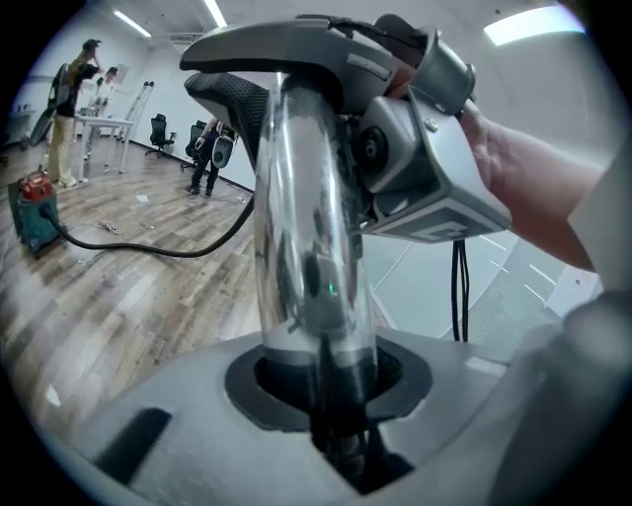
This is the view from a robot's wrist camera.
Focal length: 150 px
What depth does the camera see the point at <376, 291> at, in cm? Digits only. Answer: 217.8
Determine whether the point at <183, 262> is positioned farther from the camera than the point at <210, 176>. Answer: No.
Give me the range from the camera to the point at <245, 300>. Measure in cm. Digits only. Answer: 99.4
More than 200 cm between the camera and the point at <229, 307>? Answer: No.
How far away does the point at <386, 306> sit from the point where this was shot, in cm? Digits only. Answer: 190.3
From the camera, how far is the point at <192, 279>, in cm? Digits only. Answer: 84.8
